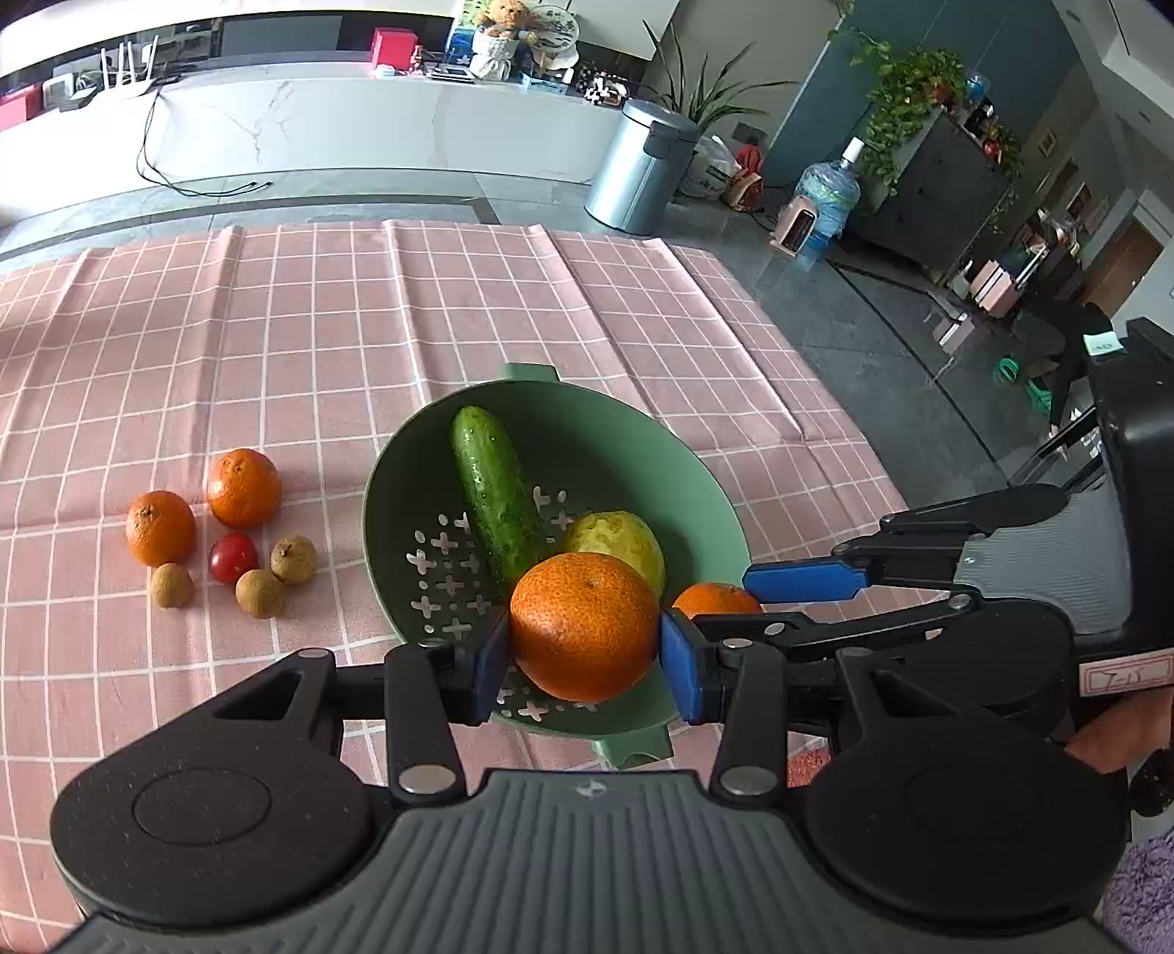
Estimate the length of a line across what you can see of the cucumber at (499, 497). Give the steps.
Real size ≈ 2.9 cm
Opposite edges: (471, 508), (527, 488)
Size in the image = √((527 − 471)² + (508 − 488)²) = 59 px
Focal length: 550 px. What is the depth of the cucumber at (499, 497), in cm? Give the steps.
Distance from the camera = focal length × real size / size in the image = 550 × 2.9 / 59 = 27.0 cm
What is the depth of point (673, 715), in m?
0.21
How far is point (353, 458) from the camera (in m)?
0.32
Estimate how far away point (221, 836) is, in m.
0.04
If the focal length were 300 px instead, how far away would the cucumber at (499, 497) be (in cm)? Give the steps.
Distance from the camera = focal length × real size / size in the image = 300 × 2.9 / 59 = 14.7 cm
